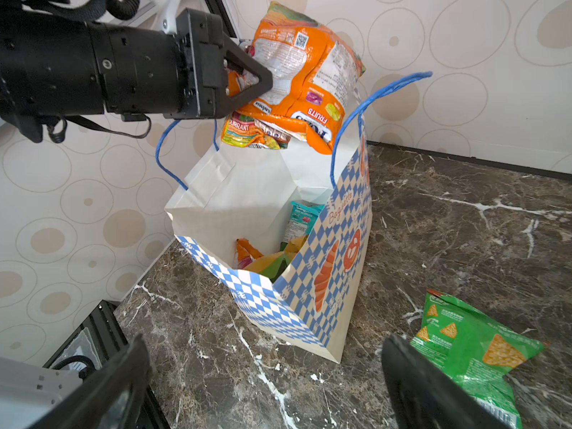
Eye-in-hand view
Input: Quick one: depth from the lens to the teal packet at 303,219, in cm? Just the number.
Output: 49.8
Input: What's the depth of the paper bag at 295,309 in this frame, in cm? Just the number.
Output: 21.9
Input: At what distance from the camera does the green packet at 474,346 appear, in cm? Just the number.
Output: 31.1
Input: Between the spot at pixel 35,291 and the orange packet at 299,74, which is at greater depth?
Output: spot at pixel 35,291
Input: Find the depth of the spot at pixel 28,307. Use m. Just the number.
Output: 0.508
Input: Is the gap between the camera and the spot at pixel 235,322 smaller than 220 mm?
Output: No
